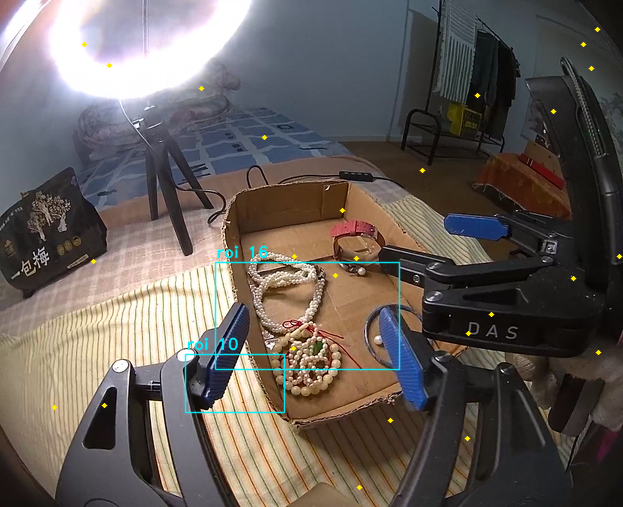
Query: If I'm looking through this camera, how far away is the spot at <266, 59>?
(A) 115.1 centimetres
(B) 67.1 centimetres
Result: (A)
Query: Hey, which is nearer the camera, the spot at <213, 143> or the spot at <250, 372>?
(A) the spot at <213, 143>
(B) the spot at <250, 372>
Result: (B)
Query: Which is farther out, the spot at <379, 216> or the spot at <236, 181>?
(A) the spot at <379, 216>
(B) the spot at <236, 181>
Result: (B)
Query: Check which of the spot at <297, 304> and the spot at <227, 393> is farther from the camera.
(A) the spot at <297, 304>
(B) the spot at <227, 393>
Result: (A)
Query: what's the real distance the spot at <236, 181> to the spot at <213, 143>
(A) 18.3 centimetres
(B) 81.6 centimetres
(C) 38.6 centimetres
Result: (C)
